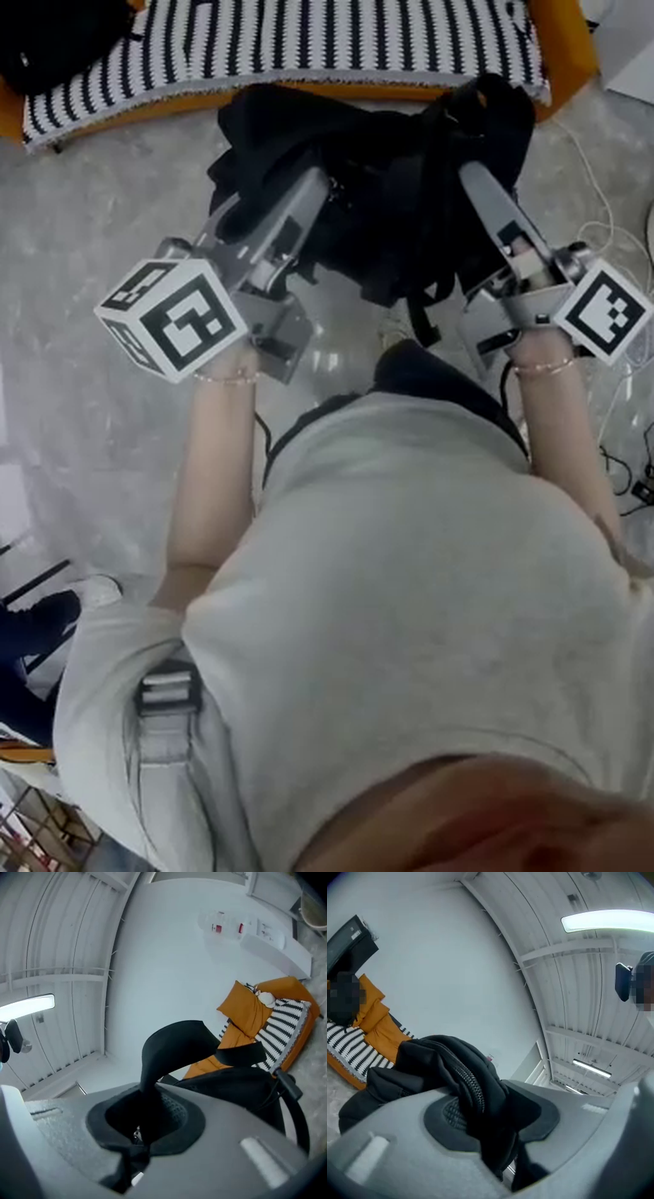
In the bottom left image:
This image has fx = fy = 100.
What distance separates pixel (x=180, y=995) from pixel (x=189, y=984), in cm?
roughly 6.8 centimetres

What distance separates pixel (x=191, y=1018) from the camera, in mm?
About 501 millimetres from the camera.

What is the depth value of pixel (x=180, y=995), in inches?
Its depth is about 18.4 inches.

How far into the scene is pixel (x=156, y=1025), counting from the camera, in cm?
Approximately 57.8 centimetres.

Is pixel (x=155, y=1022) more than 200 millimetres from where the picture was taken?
Yes

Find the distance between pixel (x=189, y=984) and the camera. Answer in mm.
Looks like 433 millimetres.

